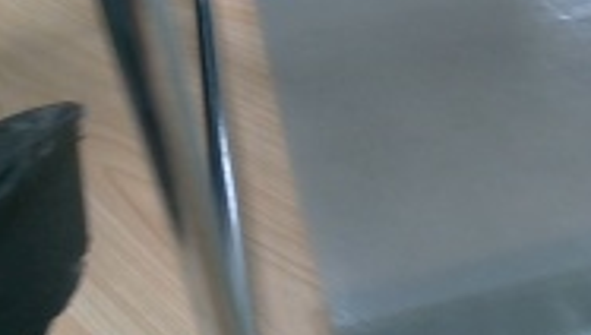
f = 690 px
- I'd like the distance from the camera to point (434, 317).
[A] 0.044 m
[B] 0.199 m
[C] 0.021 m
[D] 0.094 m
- B
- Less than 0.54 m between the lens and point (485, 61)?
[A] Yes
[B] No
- A
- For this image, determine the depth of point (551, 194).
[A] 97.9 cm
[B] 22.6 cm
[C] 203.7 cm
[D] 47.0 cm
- B
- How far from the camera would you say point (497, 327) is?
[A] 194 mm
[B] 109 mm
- A
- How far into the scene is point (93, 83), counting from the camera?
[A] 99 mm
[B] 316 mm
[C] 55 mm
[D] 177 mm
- B
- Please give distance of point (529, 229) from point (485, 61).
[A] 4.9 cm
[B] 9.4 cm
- B
